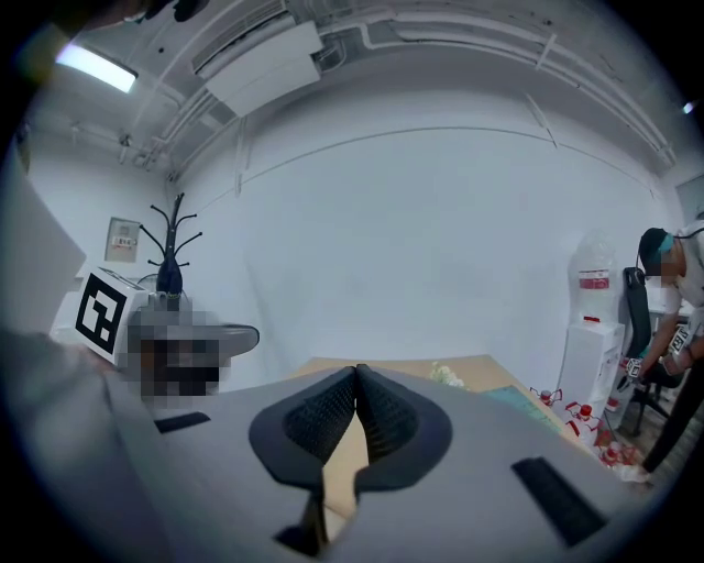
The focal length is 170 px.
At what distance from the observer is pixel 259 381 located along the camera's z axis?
125.5 centimetres

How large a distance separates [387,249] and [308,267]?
1.800ft

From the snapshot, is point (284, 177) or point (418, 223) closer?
point (418, 223)

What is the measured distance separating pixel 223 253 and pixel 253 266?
50.4 centimetres

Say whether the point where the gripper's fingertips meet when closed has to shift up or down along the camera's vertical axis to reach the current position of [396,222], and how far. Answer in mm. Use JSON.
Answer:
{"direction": "up", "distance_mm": 418}

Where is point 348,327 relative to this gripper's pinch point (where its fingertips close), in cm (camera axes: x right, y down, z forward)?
(-2.7, 23.4, 93.2)

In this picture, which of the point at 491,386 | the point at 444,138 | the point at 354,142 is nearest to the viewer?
the point at 491,386

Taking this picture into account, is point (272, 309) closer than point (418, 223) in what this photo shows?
No

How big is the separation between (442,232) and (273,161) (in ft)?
5.294

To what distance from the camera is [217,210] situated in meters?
1.505

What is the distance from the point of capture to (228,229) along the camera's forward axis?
4.672 feet

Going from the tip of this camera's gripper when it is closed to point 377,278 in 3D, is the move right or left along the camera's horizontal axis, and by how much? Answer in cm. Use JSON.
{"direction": "right", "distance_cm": 15.4}

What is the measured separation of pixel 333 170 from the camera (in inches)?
43.92

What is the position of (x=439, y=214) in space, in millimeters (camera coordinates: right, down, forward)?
(521, -407, 909)

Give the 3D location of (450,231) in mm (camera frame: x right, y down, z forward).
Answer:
(575, -300, 890)

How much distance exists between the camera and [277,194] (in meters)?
1.256

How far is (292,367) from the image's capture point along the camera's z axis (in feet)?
3.797

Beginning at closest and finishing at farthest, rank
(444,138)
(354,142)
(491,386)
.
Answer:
(491,386) → (444,138) → (354,142)

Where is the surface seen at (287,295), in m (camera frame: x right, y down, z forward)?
(-0.483, 0.098, 1.178)

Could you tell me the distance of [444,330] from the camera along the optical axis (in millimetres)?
874

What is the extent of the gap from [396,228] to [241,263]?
1.336 metres

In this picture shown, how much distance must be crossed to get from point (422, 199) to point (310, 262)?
2.768 feet

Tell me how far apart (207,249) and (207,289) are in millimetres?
463

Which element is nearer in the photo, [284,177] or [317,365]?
[317,365]

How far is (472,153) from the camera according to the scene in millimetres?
848

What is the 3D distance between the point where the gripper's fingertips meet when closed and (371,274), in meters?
0.915

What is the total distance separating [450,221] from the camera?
2.921ft
